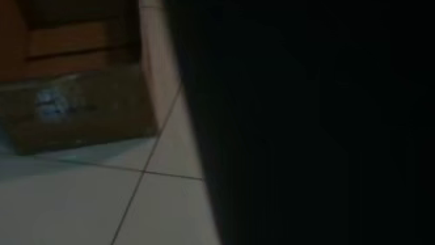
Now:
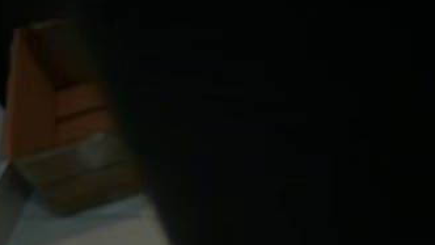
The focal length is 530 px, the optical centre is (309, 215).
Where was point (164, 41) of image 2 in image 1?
out of view
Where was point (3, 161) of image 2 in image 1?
out of view
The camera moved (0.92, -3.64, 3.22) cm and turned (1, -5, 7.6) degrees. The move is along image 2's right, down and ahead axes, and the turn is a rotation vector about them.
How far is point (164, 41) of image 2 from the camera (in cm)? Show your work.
Match in image 1: out of view, so can't triangulate
Depth ≈ 3.8 cm
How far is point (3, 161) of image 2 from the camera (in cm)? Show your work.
Match in image 1: out of view, so can't triangulate
Depth ≈ 105.3 cm
